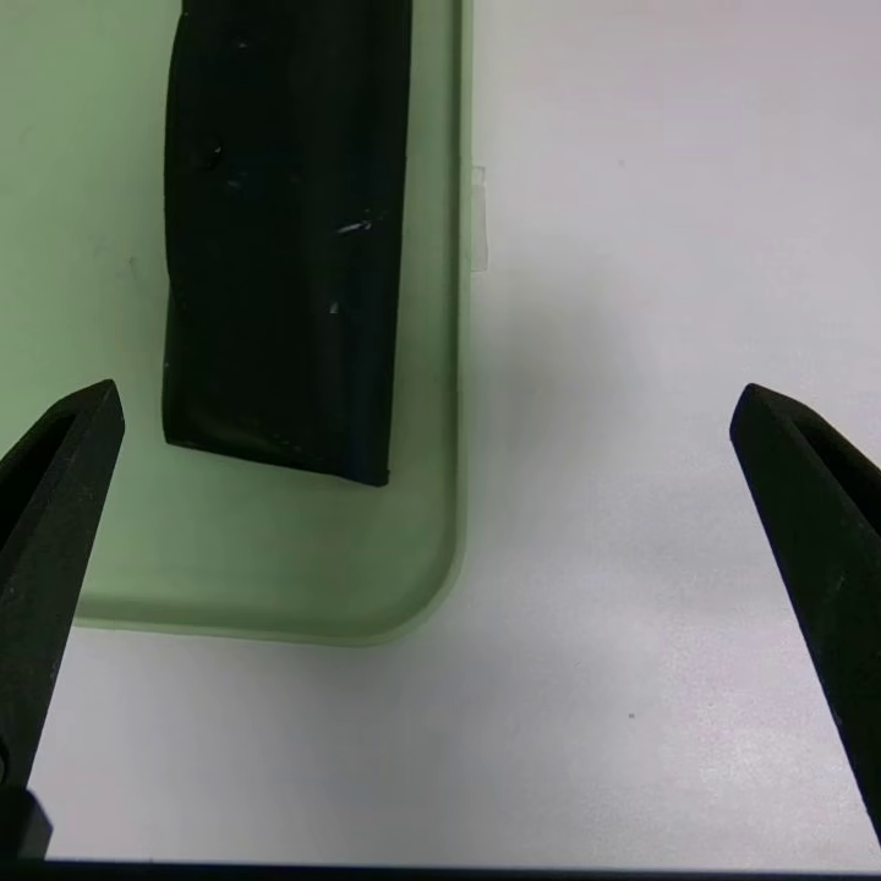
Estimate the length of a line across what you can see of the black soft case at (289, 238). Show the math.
Actual size ≈ 6.6 cm
Edges: (166, 233), (401, 243)
Size in pixels = √((401 - 166)² + (243 - 233)²) = 235 px
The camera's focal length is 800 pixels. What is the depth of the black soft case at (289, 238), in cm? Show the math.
Depth = focal length × actual size / size in pixels = 800 × 6.6 / 235 = 22.5 cm
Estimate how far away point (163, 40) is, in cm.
25.2
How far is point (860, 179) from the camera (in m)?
0.21
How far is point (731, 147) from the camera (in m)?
0.22
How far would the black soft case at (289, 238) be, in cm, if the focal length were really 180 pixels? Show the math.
Depth = focal length × actual size / size in pixels = 180 × 6.6 / 235 = 5.1 cm
